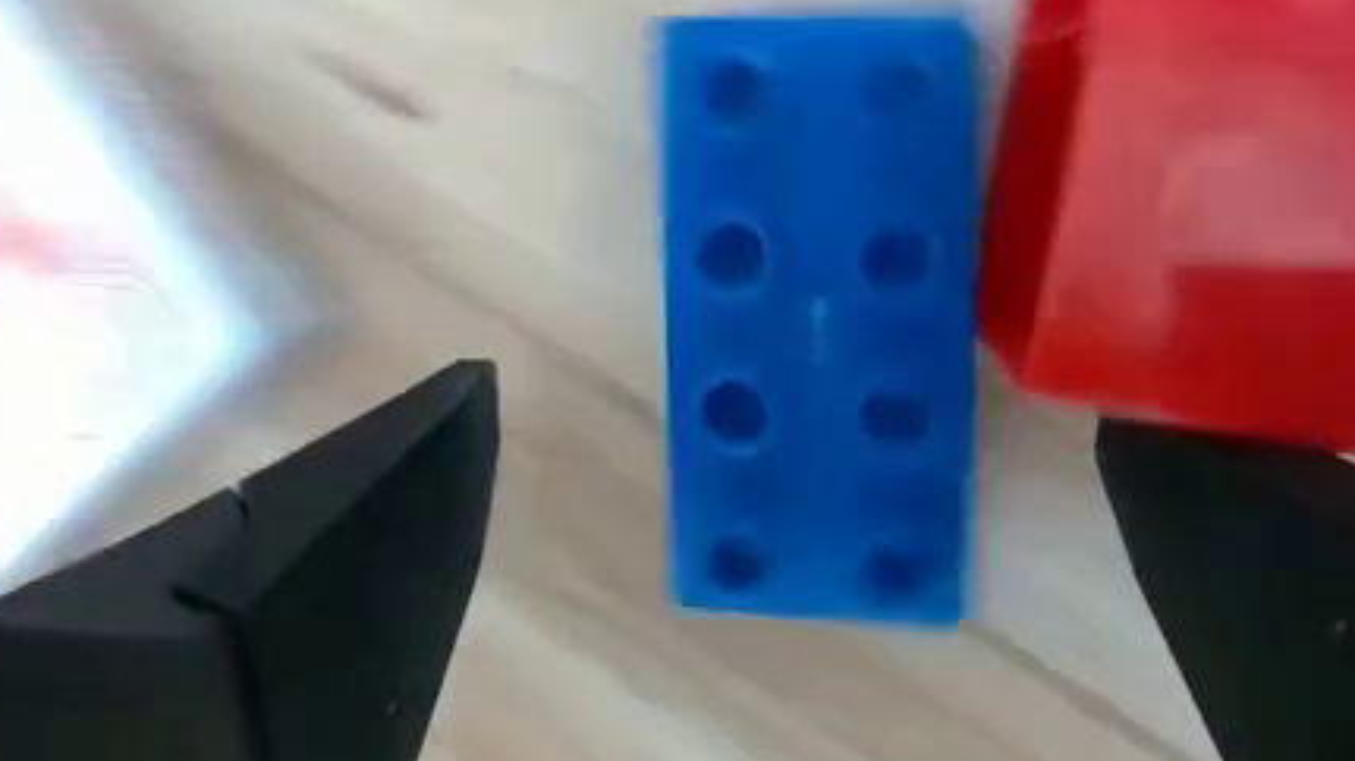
[request] The blue brick at pixel (822, 306) is where the red brick at pixel (1337, 73) has to end up. Which way does it move, left or right?
[reply] left
[request] The direction from the blue brick at pixel (822, 306) to the red brick at pixel (1337, 73) in the image: down or up?
[reply] up
[request] Would the blue brick at pixel (822, 306) be too wide for fingers opened to 2 centimeters? Yes or no?
[reply] yes
